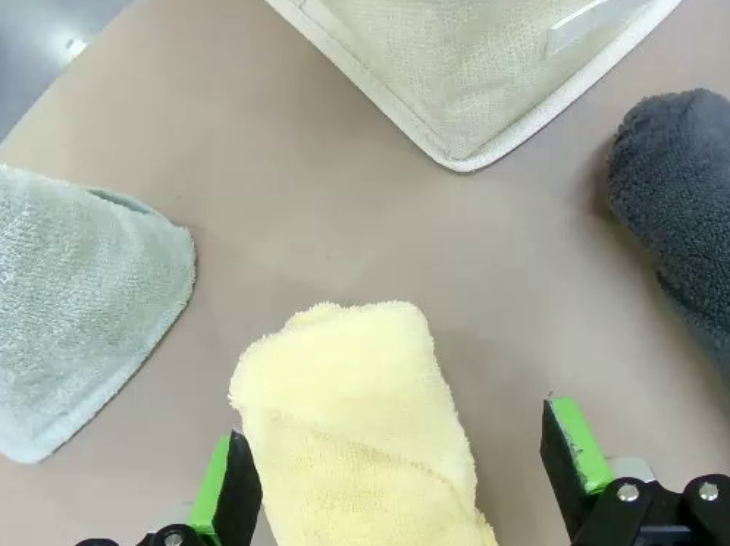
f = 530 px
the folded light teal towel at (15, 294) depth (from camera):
6.3 inches
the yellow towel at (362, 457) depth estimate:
7.0 inches
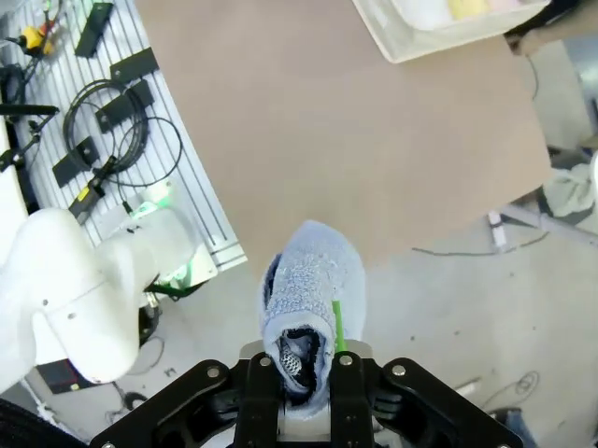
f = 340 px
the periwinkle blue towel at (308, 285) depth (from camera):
5.1 inches
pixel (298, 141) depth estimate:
20.9 inches
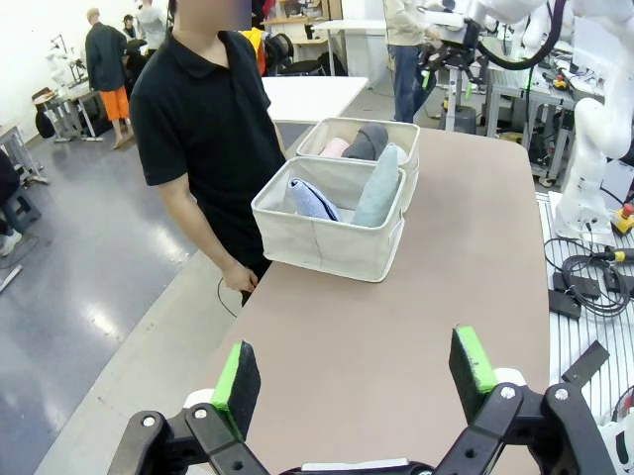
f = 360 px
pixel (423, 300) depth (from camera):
26.2 inches
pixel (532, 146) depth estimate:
95.3 inches
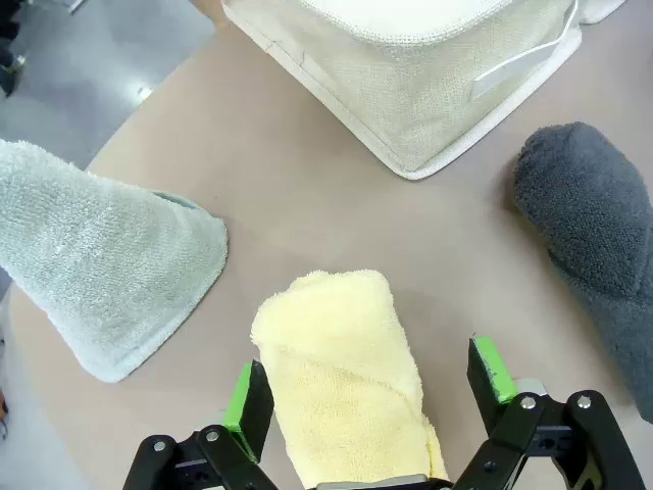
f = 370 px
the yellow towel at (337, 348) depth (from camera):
7.1 inches
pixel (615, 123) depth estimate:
8.3 inches
